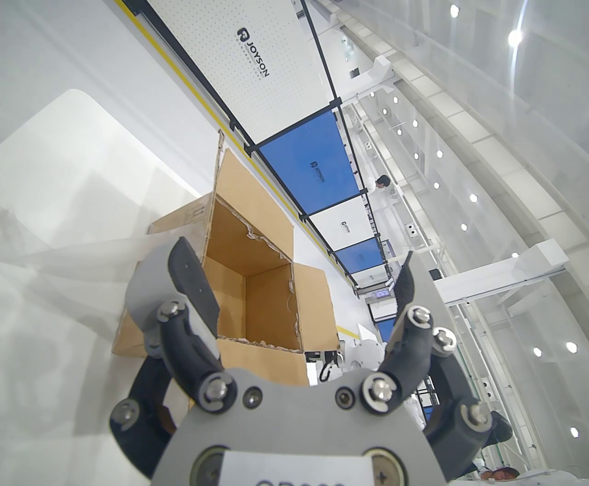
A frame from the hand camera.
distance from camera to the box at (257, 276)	0.63m.
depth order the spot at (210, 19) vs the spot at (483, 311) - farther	The spot at (483, 311).
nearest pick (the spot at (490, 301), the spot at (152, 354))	The spot at (152, 354).
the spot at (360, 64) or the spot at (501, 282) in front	The spot at (501, 282).
